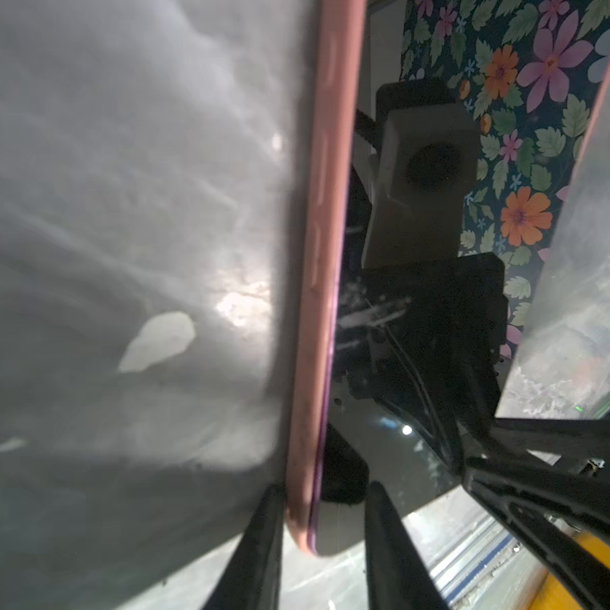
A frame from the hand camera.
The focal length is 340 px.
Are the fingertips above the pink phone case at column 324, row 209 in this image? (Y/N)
N
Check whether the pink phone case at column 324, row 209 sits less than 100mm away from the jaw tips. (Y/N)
Y
